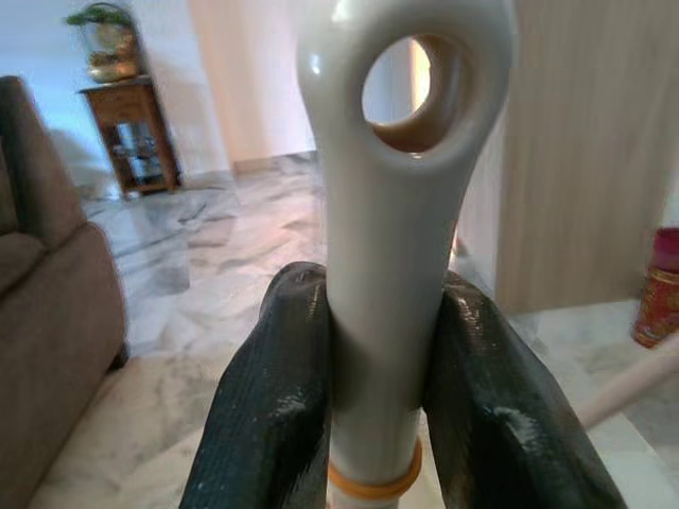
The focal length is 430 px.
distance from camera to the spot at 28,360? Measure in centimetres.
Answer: approximately 83.6 cm
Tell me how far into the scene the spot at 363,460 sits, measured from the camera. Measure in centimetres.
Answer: approximately 8.9 cm
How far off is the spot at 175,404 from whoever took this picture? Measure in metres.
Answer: approximately 1.079 m
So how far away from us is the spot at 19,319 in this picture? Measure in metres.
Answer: approximately 0.828 m
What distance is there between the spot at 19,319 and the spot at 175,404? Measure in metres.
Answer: approximately 0.410 m
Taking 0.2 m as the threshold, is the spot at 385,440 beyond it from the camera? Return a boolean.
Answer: false
